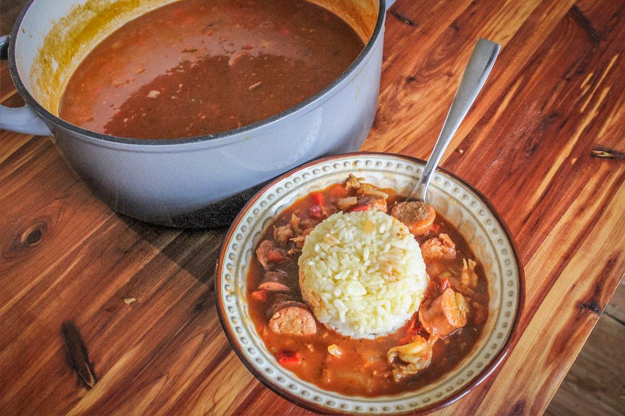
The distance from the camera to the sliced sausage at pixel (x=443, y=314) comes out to 572 mm.
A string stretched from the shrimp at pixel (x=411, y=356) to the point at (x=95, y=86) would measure 366 mm.
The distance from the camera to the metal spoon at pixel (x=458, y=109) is 642 mm.
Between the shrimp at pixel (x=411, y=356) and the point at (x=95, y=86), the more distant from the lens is the point at (x=95, y=86).
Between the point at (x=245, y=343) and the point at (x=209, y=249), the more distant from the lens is the point at (x=209, y=249).
